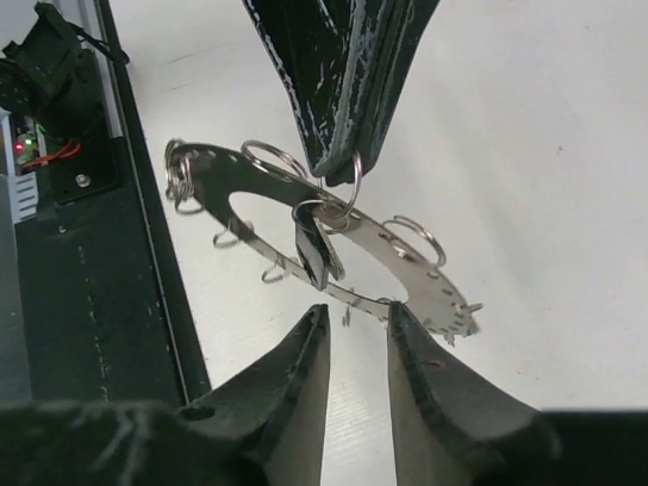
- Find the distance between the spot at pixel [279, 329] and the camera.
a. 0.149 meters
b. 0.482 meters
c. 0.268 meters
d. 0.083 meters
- b
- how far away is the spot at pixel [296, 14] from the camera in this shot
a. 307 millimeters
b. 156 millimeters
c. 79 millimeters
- b
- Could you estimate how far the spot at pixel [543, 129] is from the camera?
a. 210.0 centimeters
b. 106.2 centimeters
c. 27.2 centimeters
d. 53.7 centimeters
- d
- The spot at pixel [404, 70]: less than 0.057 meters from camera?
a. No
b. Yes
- a
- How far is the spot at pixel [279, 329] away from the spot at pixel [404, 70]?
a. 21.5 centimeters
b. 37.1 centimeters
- b
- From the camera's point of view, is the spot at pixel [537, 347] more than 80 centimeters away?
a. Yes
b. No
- b
